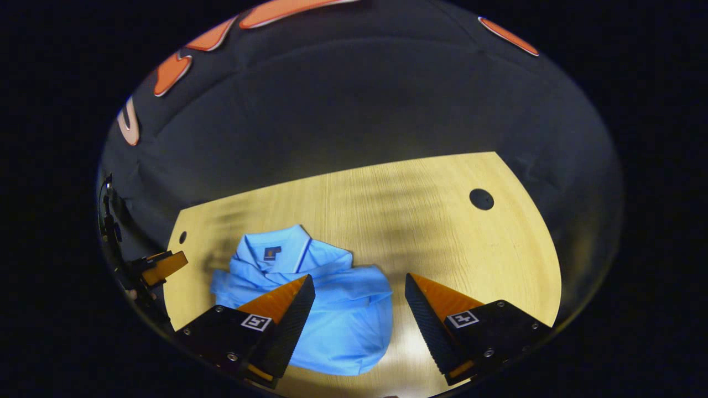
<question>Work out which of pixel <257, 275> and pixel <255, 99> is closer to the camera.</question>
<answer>It looks like pixel <255, 99> is nearer.</answer>
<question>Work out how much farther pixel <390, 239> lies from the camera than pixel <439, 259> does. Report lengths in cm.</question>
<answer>Pixel <390, 239> sits 4.0 centimeters further back.</answer>
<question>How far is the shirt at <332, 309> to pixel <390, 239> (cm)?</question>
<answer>About 15.6 centimeters apart.</answer>
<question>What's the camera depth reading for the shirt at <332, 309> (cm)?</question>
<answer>It's 21.0 centimeters away.</answer>
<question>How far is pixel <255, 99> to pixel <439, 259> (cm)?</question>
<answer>Looks like 39.1 centimeters.</answer>
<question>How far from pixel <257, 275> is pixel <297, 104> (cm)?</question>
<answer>It's about 32.0 centimeters.</answer>
